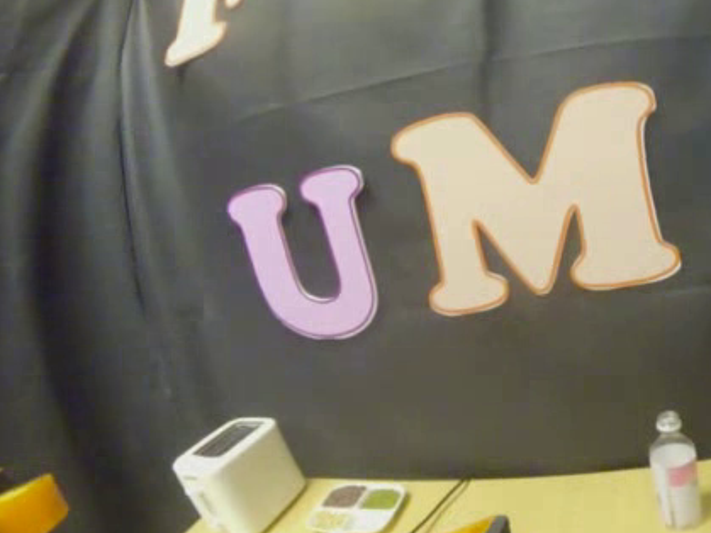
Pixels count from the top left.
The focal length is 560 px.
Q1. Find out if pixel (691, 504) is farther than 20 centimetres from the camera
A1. yes

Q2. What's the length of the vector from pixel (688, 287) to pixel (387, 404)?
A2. 50.8 centimetres

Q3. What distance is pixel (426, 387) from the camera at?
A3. 81.9 centimetres

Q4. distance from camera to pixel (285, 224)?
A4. 85.3 centimetres

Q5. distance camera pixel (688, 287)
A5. 62.9 centimetres

